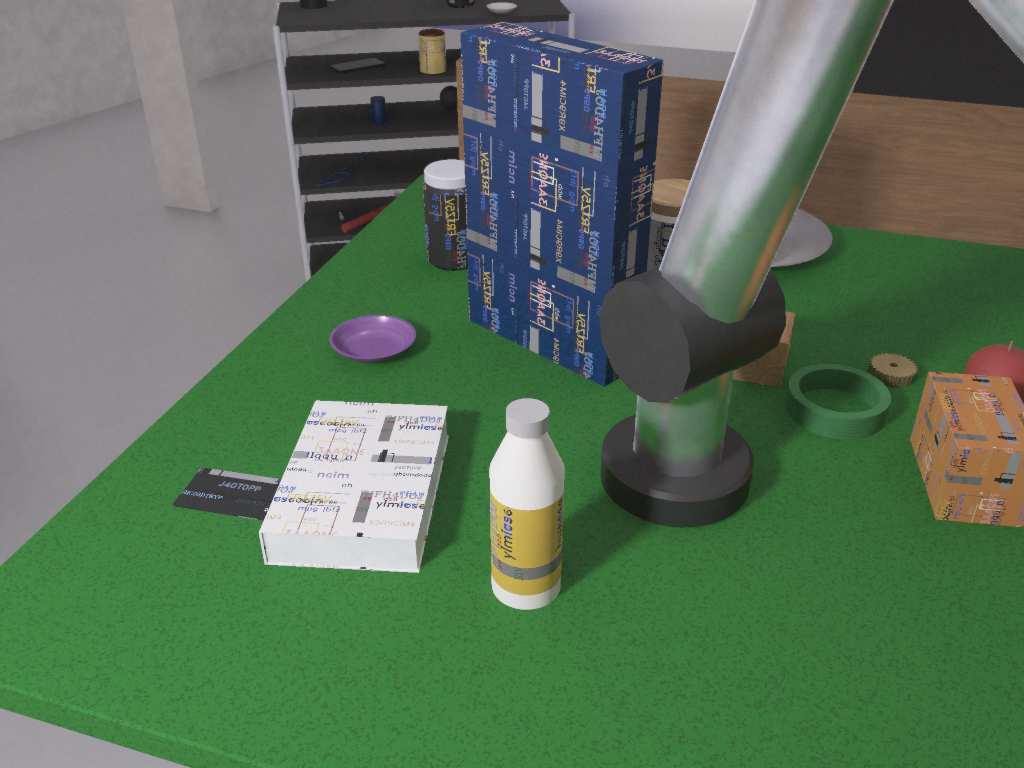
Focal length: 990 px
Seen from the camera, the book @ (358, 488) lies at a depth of 81.6 cm.
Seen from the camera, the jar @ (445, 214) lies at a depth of 117.4 cm.
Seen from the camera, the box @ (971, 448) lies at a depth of 79.1 cm.
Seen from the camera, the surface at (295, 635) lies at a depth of 72.9 cm.
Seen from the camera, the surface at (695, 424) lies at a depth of 79.8 cm.
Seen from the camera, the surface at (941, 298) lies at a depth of 115.8 cm.
